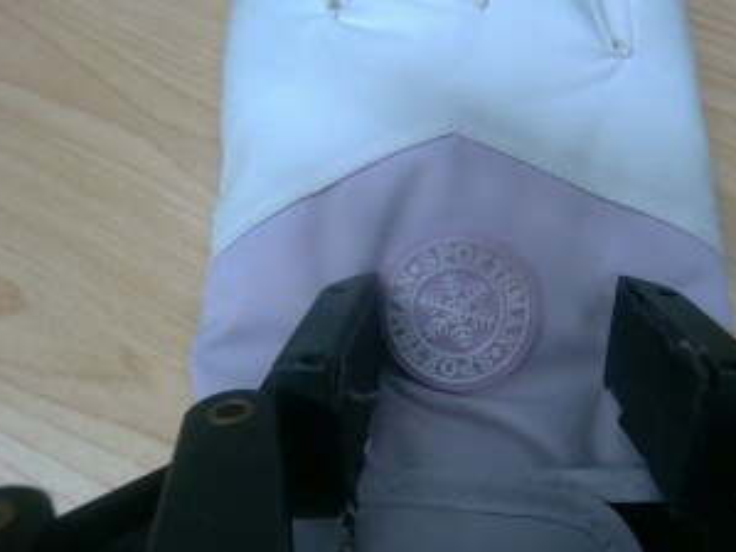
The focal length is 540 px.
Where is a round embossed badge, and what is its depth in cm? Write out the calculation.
Position in the image: (459, 299)
Endpoints: (460, 240), (460, 390)
Apparent size = 390 - 240 = 150 px
Physical size ≈ 2.9 cm
Distance from the camera = focal length × physical size / apparent size = 540 × 2.9 / 150 = 10.4 cm
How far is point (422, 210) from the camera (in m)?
0.108
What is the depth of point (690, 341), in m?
0.076
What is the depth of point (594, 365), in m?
0.107
